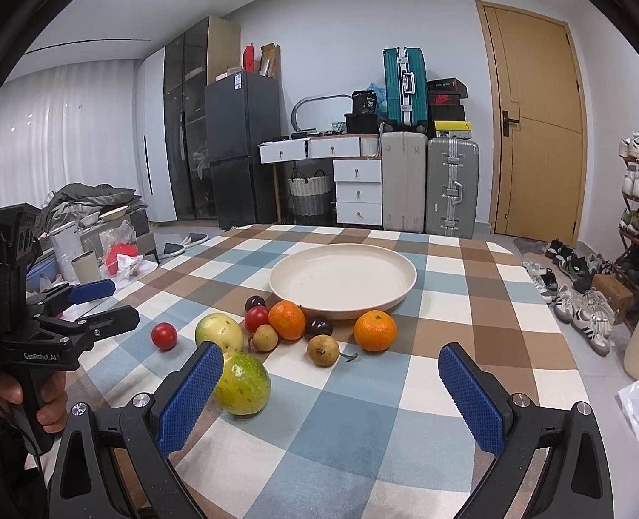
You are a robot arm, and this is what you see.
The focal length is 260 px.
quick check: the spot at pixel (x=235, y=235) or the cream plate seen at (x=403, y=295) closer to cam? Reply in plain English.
Of the spot at pixel (x=235, y=235) and the cream plate seen at (x=403, y=295), the camera is closer to the cream plate seen at (x=403, y=295).
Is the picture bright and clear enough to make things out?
Yes, the room is brightly lit and most things look sharp.
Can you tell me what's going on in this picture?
A gripper's two blue-padded jaws reach over a table with a checked cloth, assorted fruit and an empty plate, in a room with suitcases, drawers and shoes.
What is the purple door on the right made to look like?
The door is tan, like wood.
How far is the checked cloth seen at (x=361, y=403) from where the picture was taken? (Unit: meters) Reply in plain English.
From the viewpoint of this photo, the checked cloth seen at (x=361, y=403) is 0.19 metres away.
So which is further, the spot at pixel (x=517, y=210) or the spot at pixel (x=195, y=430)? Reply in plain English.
Of the spot at pixel (x=517, y=210) and the spot at pixel (x=195, y=430), the camera is farther from the spot at pixel (x=517, y=210).
